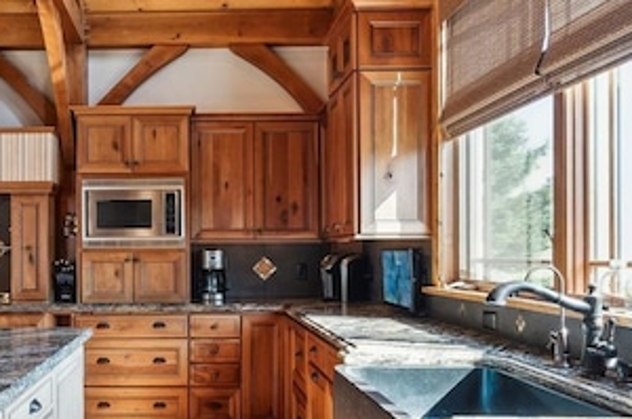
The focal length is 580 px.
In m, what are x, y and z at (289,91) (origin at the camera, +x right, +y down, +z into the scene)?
(-0.25, -0.91, 4.69)

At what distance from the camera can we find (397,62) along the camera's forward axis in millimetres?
3460

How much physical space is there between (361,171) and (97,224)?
1873mm

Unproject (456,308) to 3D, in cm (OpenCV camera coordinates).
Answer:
(64, 50, 308)

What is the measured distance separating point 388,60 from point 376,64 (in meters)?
0.07

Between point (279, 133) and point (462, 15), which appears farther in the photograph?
point (279, 133)

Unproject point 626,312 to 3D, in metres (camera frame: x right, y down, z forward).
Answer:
(0.90, 0.32, 2.04)

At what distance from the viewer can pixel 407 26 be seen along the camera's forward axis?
350 centimetres

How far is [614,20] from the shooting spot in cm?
202

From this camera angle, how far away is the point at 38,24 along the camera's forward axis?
4248 mm

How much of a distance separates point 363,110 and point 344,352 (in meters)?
1.60

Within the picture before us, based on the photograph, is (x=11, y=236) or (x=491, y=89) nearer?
(x=491, y=89)

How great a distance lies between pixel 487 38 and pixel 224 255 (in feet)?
8.20

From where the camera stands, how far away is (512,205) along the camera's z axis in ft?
9.64

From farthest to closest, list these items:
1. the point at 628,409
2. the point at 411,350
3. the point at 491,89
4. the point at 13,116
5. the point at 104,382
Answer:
1. the point at 13,116
2. the point at 104,382
3. the point at 491,89
4. the point at 411,350
5. the point at 628,409

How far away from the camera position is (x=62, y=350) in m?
1.90

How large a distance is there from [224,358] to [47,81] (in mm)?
2620

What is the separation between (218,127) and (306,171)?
738 millimetres

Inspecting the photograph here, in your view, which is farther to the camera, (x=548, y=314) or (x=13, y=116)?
(x=13, y=116)

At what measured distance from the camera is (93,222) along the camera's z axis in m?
3.91

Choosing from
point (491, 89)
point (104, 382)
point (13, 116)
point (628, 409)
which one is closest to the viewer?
point (628, 409)

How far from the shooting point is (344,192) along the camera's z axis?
11.9 feet

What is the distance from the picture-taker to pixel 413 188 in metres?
3.47
